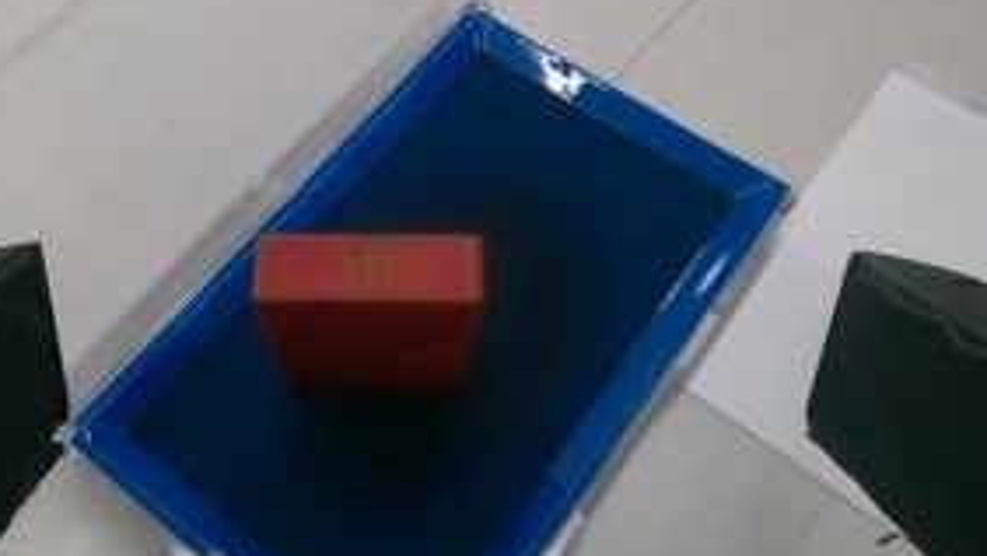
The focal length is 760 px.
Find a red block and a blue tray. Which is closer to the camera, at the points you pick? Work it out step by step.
Red block: at (365, 298), depth ≈ 10.8 cm
Blue tray: at (372, 508), depth ≈ 13.6 cm
Comparison: 10.8 < 13.6
Closer: red block
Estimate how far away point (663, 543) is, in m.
0.15
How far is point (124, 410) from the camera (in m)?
0.14
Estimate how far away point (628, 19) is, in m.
0.20
